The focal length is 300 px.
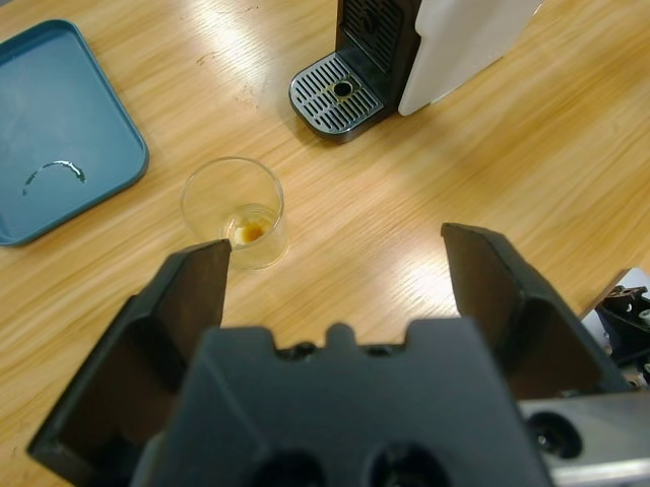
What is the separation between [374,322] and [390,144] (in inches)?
7.49

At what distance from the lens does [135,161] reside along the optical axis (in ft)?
0.980

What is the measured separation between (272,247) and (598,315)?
0.322m

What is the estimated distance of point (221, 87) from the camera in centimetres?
32.7

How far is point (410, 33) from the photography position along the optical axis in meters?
0.230

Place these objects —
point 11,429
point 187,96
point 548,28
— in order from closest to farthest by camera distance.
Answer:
point 11,429
point 187,96
point 548,28

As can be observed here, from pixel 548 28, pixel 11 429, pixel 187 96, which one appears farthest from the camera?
pixel 548 28

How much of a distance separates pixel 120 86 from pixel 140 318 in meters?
0.367

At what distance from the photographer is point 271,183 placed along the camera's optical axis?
243mm

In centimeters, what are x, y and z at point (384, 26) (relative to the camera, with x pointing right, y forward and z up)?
(4.2, 24.2, 19.1)

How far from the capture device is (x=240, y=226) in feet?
0.960

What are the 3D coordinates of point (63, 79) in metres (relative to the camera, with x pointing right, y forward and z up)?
(-0.289, 0.314, 0.198)

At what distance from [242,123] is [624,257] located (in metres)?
0.431

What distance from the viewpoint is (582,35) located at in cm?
38.4

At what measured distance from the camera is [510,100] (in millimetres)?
350

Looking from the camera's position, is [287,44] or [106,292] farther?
[287,44]

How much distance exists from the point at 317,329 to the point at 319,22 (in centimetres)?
35.5

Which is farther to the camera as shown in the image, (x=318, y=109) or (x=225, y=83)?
(x=225, y=83)

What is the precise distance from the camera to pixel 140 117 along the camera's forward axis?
0.313 metres

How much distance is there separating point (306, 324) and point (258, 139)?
0.198m

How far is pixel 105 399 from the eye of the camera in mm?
62

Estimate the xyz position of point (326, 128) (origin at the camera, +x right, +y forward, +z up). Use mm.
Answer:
(-5, 300, 135)

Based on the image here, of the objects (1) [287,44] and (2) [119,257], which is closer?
(2) [119,257]
